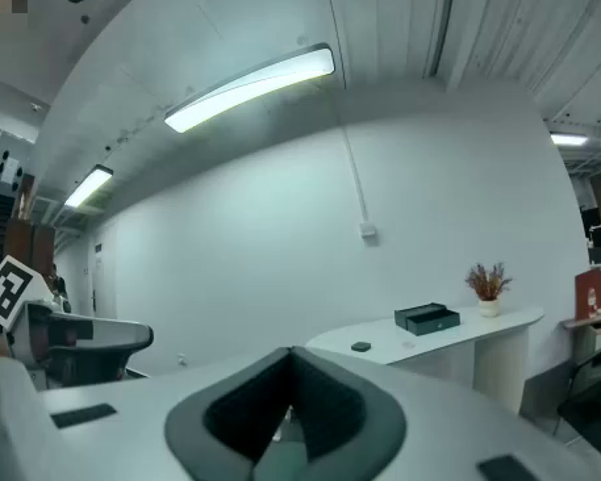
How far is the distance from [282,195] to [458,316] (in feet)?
4.36

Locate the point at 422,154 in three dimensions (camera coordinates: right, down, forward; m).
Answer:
(0.877, -0.620, 1.256)

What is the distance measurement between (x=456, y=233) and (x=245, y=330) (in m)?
1.64

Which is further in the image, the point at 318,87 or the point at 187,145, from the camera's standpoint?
the point at 187,145

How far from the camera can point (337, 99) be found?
1506mm

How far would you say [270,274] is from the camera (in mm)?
1402

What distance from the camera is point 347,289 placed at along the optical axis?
1.25 meters

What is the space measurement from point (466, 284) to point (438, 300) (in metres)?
0.22

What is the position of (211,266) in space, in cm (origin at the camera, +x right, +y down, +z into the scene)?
(-74.5, 21.1, 155.0)

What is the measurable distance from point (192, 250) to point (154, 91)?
141.1cm

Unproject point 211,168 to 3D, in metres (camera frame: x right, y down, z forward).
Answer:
(-0.841, -0.691, 1.731)

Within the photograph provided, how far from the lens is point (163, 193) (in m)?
1.88

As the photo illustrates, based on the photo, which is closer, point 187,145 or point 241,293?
point 241,293

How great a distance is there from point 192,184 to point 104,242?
1940 millimetres

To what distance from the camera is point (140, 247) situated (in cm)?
186.8

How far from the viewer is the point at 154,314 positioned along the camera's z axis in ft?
5.45

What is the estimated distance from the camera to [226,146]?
1728 mm

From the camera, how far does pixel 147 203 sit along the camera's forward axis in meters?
1.94

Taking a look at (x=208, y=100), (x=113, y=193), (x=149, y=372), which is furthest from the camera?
(x=113, y=193)

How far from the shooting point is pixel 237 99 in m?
1.11

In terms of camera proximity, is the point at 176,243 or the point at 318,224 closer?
the point at 318,224

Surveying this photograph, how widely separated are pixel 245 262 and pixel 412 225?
3.967ft

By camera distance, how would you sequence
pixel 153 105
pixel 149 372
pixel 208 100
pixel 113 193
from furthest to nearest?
1. pixel 113 193
2. pixel 149 372
3. pixel 153 105
4. pixel 208 100
